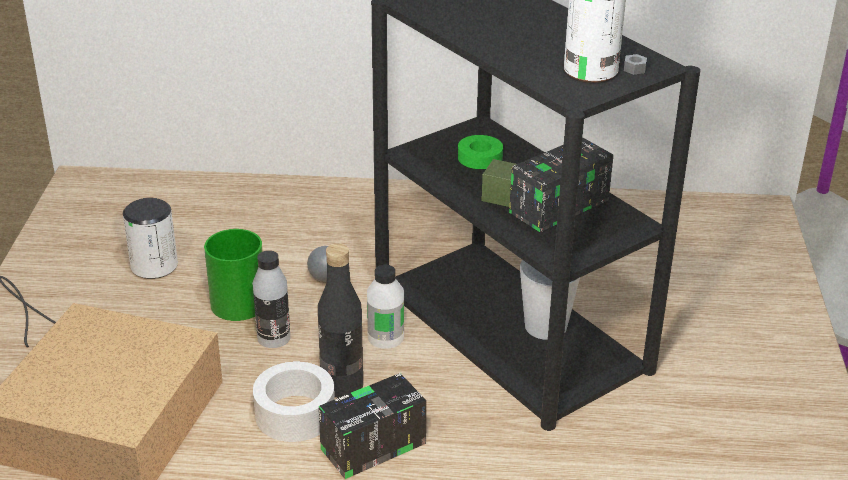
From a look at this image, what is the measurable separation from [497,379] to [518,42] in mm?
485

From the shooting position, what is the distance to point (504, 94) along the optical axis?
2.133 metres

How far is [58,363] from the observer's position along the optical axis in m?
1.678

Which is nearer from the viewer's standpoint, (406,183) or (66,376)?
(66,376)

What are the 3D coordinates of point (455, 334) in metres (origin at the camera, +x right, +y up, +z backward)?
(0.046, -0.139, -1.862)

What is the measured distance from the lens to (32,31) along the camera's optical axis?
6.967 ft

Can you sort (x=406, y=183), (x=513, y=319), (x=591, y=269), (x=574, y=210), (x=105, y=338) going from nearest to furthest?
1. (x=574, y=210)
2. (x=591, y=269)
3. (x=105, y=338)
4. (x=513, y=319)
5. (x=406, y=183)

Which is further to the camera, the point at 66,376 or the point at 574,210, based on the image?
the point at 66,376

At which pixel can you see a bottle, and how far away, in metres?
(271, 302), 1.803 metres

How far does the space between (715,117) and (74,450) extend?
117.8 centimetres

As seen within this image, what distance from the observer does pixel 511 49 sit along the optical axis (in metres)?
1.584

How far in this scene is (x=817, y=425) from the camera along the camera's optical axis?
1.724 metres

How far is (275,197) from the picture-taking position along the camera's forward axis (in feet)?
7.180

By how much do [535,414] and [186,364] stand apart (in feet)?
1.569

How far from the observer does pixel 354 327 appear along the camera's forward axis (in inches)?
66.97

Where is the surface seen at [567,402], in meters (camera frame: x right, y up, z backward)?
(0.198, -0.224, -1.741)

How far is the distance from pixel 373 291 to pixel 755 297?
0.608 m

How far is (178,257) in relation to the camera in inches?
80.22
